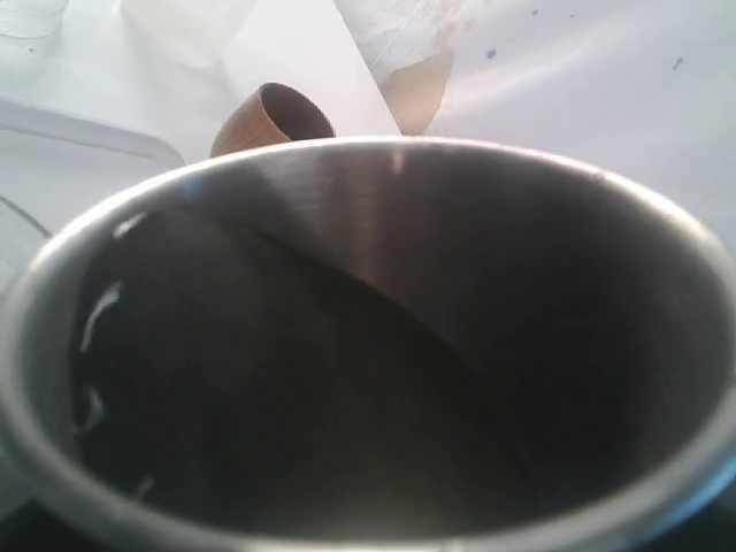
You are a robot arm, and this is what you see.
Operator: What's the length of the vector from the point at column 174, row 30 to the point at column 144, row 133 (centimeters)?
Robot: 16.6 cm.
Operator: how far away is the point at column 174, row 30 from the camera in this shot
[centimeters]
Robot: 54.3 cm.
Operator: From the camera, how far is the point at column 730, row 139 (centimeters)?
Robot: 55.1 cm.
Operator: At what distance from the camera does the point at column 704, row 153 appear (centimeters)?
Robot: 56.5 cm.
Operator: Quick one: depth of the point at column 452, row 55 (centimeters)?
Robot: 80.0 cm.
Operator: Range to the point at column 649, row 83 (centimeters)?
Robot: 61.1 cm.
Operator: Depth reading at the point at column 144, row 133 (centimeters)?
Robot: 43.0 cm.
